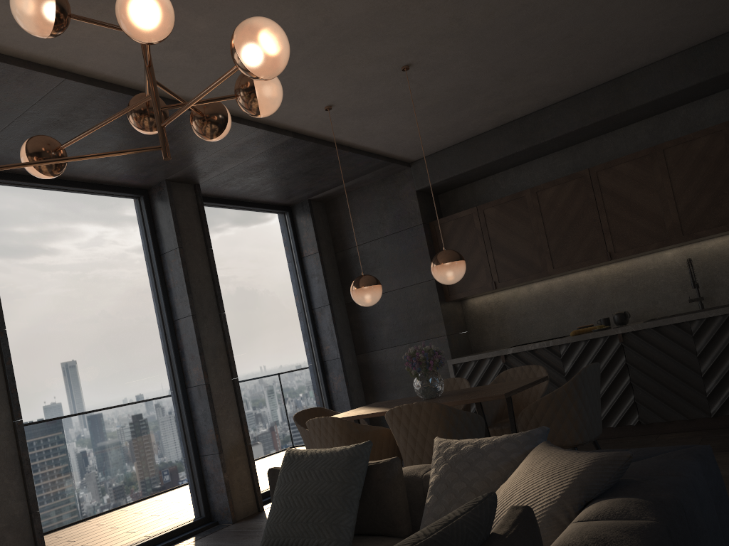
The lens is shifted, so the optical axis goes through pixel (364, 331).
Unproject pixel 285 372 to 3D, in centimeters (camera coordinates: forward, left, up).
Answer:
(659, 83, -44)

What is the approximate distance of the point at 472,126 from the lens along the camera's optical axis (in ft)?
19.2

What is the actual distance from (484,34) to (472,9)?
0.37 m

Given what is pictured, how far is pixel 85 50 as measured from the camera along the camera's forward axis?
3361mm

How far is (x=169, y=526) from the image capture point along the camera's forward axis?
16.9 feet

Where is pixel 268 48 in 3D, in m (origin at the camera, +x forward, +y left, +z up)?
(1.96, 0.30, 0.88)

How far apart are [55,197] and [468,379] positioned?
4031 millimetres

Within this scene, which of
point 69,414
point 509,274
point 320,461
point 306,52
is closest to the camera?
point 320,461

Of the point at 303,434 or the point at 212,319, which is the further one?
the point at 212,319

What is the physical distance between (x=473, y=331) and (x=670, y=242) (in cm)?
220

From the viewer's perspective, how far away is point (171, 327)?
5.49 m

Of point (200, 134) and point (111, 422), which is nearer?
point (200, 134)

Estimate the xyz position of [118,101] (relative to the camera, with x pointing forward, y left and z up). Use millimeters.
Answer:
(3888, 1521, 1420)

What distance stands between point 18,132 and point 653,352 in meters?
5.05

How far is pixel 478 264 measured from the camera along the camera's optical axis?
21.0 feet

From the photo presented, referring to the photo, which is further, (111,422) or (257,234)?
(257,234)

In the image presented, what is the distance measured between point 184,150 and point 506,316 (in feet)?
11.9

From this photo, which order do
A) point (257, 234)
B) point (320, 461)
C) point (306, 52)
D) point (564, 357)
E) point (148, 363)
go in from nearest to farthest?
point (320, 461) → point (306, 52) → point (148, 363) → point (564, 357) → point (257, 234)

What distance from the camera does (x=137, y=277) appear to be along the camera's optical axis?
536 cm

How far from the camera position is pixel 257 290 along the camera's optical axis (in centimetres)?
650

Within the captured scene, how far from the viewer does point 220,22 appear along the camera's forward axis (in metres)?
3.36

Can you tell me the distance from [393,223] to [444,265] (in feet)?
8.88

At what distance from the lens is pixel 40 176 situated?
2.80 m
